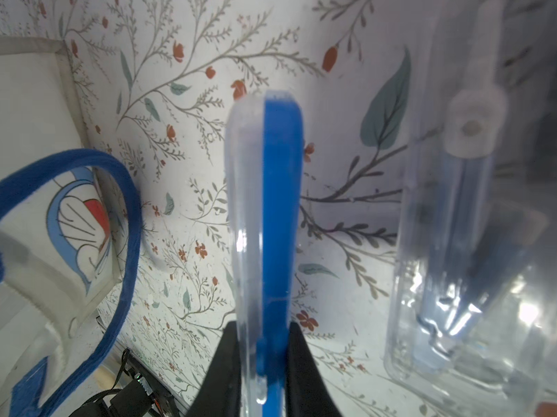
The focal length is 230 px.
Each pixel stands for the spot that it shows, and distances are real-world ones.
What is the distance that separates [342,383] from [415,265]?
0.323 feet

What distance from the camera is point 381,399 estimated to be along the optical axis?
5.60 inches

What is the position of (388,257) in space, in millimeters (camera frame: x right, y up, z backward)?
(51, -21, -112)

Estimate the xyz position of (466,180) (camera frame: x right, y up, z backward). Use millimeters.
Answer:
(67, 9, -88)

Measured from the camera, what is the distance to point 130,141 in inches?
8.54

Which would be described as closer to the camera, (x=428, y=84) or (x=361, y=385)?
(x=428, y=84)

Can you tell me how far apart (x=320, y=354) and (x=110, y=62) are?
276 mm

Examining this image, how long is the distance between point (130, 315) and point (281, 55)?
0.479m

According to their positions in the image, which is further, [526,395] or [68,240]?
[68,240]

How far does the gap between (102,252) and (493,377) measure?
291 mm

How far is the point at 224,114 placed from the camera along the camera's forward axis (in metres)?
0.140

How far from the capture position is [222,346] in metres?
0.078

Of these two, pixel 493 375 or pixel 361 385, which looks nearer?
pixel 493 375

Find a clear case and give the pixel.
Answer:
(455, 252)

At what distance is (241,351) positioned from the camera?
82 millimetres

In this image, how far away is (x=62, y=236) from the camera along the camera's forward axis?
6.87 inches

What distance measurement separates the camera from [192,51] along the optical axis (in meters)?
0.138

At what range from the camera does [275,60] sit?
0.365ft
